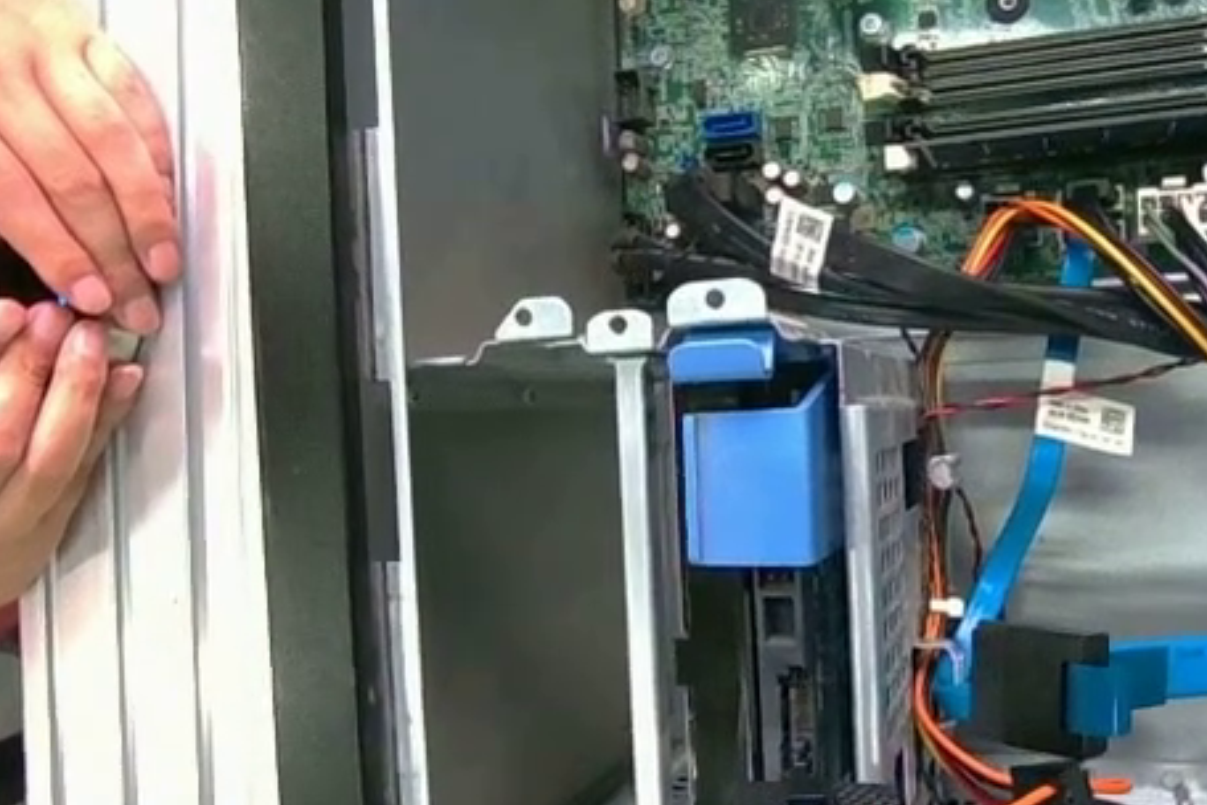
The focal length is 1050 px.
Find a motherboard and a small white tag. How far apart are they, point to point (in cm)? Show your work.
Motherboard: at (917, 1), depth ≈ 31.0 cm
Small white tag: at (1099, 425), depth ≈ 26.0 cm
Gap in the image plane ≈ 13.1 cm
Depth gap = 31.0 - 26.0 = 5.0 cm
Straight-line distance = √(gap in the image plane² + depth gap²) = √(13.1² + 5.0²) = 14.0 cm
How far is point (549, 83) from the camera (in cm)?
28.6
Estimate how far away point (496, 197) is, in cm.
24.8
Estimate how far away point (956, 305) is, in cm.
24.8
